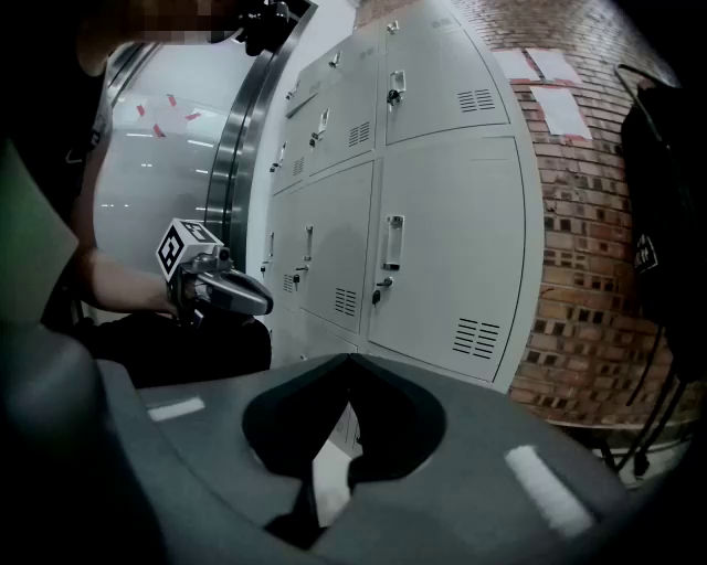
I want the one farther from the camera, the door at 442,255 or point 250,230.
point 250,230
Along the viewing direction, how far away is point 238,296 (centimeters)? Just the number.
18.7
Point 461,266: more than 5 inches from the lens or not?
Yes
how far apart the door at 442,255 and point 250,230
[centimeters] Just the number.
81.5
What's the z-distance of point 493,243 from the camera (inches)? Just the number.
8.9
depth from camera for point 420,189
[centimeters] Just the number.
29.4
